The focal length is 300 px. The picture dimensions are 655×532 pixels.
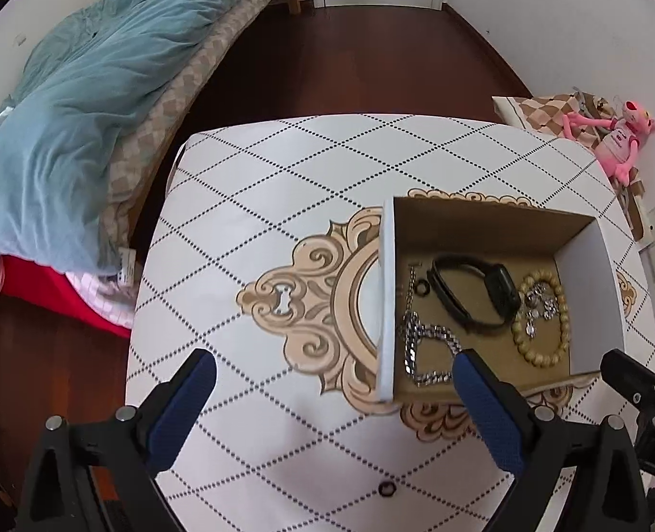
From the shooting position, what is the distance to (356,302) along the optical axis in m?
0.227

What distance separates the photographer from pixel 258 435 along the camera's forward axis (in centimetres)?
19.1

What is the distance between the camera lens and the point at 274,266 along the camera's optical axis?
0.245 meters

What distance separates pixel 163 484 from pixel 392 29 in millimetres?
2010

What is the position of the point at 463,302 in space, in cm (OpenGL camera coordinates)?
(10.8, -2.9, -21.6)

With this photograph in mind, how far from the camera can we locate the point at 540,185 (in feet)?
0.841

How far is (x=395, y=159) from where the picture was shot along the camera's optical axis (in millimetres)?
280

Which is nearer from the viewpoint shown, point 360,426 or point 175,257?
point 360,426

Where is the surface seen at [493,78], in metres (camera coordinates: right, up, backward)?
(0.800, 0.911, -1.050)

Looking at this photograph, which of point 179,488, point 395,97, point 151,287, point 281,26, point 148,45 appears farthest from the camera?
point 281,26

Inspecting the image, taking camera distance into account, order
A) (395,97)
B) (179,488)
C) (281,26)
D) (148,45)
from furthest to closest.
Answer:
(281,26) > (395,97) > (148,45) > (179,488)

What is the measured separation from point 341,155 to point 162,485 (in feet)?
1.186

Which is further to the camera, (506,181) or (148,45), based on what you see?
(148,45)

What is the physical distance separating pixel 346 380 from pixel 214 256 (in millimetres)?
157

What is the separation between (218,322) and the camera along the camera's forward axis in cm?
22.9

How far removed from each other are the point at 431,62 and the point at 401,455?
1.525m

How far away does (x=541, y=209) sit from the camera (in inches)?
6.53

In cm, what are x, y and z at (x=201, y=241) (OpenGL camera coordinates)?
(-11.9, 2.3, -26.1)

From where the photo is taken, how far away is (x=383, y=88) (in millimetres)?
1020

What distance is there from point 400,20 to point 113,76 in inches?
73.46

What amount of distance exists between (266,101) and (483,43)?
1.250m

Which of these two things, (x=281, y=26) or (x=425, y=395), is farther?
(x=281, y=26)

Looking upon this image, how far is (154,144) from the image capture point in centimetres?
39.1
